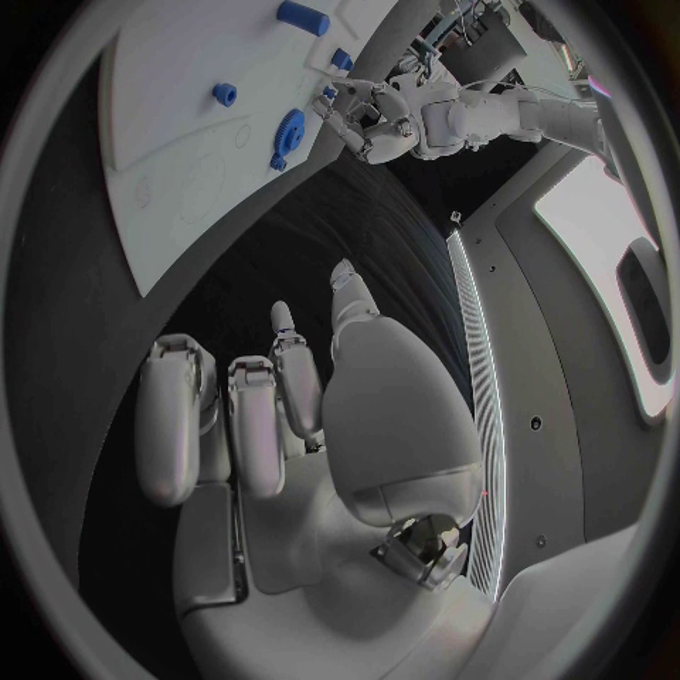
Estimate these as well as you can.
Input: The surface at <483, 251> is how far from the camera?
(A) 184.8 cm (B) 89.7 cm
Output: A
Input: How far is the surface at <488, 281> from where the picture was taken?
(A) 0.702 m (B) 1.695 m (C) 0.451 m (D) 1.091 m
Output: B
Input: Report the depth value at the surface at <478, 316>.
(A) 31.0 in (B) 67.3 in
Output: B
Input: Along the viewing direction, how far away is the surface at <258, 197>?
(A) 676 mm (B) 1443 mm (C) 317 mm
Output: C
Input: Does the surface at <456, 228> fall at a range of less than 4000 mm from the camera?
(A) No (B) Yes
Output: B
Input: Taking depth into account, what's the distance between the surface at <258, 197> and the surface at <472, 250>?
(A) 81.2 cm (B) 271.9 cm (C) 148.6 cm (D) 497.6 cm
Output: B
